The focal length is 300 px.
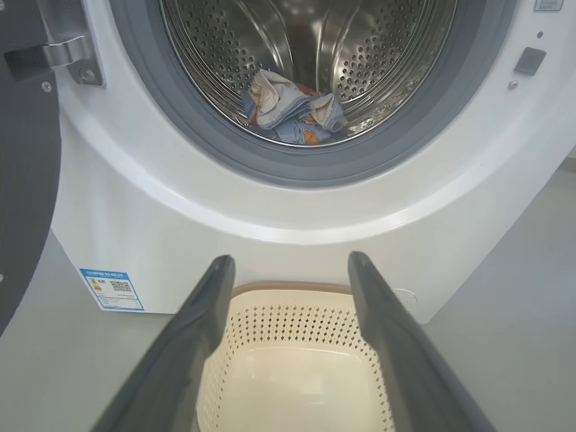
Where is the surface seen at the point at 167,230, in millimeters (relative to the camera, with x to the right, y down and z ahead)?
(-143, 17, 353)

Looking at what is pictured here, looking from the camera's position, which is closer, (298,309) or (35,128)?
(35,128)

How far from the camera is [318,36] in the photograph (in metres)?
0.519

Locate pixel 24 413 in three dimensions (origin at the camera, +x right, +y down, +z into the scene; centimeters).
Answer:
(-35.1, 26.4, 38.7)

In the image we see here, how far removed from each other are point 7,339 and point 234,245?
1.323 feet

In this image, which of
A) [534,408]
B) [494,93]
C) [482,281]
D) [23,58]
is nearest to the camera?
[23,58]

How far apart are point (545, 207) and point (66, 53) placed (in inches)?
45.48

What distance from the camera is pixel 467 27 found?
232mm

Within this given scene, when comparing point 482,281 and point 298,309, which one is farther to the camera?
point 482,281

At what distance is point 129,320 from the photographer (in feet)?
1.632

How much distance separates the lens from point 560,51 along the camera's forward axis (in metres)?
0.228

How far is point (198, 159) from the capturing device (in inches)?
11.98

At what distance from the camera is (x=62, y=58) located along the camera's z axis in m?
0.211

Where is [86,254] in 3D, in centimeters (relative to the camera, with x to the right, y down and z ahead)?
(-26.3, 5.0, 38.9)

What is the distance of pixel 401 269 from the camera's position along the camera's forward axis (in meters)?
0.410

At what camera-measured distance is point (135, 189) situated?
0.309 m

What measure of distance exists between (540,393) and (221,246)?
1.842ft

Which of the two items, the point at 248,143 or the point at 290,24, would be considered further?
the point at 290,24

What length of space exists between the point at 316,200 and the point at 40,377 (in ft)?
1.530

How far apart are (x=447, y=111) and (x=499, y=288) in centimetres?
51.6

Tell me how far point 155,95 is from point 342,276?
317 millimetres

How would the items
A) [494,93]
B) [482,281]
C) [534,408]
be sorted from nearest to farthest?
[494,93] < [534,408] < [482,281]

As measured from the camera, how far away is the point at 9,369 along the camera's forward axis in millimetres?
422
